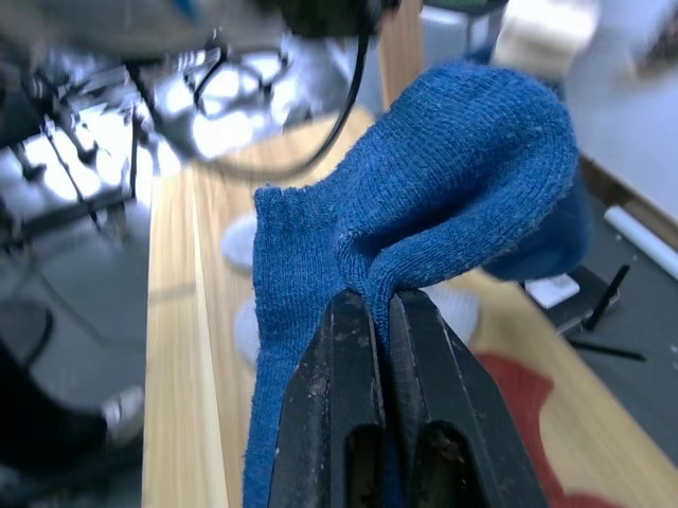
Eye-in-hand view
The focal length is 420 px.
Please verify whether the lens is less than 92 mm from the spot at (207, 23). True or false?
False
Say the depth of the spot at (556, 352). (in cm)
~26.6 cm
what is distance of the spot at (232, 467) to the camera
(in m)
~0.252 m
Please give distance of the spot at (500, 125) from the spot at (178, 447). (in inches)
~10.5 in
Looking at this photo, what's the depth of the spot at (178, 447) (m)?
~0.260 m
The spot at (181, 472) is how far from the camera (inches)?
~9.8 in
